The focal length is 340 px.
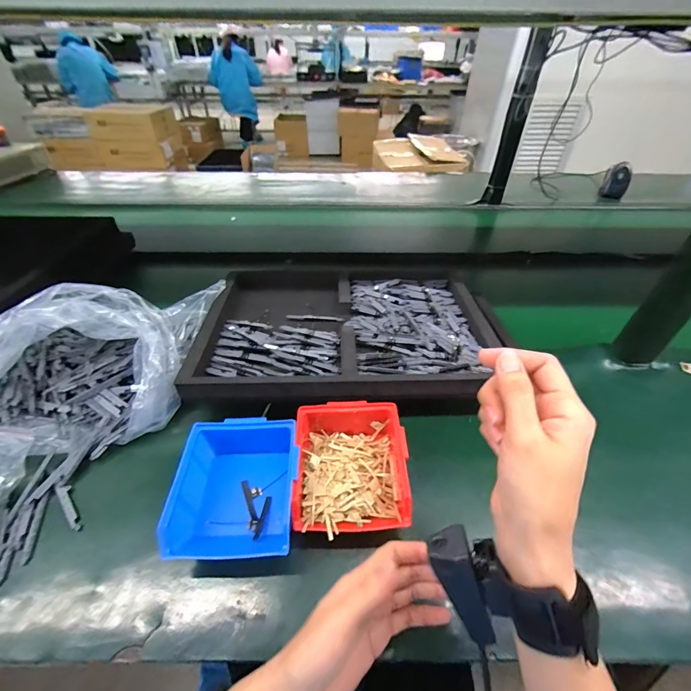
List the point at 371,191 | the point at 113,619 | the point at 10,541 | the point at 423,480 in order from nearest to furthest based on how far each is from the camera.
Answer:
the point at 113,619
the point at 10,541
the point at 423,480
the point at 371,191

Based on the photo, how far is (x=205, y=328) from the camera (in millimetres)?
502

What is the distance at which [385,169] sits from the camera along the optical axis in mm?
1393

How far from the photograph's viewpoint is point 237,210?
971 mm

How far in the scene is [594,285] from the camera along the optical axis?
793 mm

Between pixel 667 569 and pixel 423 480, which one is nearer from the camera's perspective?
pixel 667 569

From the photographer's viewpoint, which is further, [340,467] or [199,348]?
[199,348]

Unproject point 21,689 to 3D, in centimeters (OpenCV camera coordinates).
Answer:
(-75.3, 80.1, 79.1)

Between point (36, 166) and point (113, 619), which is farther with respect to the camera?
point (36, 166)

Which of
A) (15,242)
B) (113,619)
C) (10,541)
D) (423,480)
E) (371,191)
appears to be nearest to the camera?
(113,619)

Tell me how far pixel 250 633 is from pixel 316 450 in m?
0.18

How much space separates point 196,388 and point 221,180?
3.731 ft

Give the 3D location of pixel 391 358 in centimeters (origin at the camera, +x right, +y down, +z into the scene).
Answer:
(6.4, 1.8, 47.4)

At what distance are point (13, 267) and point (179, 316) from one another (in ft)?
1.46

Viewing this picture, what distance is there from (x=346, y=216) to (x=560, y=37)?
2.101 ft

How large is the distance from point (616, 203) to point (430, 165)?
671mm

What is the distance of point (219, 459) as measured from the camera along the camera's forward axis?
1.443ft

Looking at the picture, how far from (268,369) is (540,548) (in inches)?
13.90

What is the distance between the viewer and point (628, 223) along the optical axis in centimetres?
117.5

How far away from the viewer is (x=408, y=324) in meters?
0.53

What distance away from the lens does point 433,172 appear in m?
1.39

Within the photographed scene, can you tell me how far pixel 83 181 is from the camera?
1.18 metres

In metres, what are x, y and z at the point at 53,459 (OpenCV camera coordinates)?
(-0.363, 0.142, 0.422)
